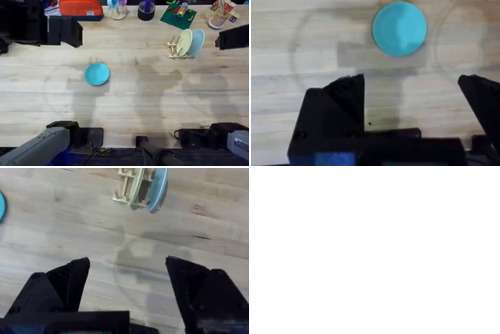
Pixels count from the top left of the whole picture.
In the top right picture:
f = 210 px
### To grasp the plate at (x=400, y=28), what opening width is needed, in centimetres?
11.7

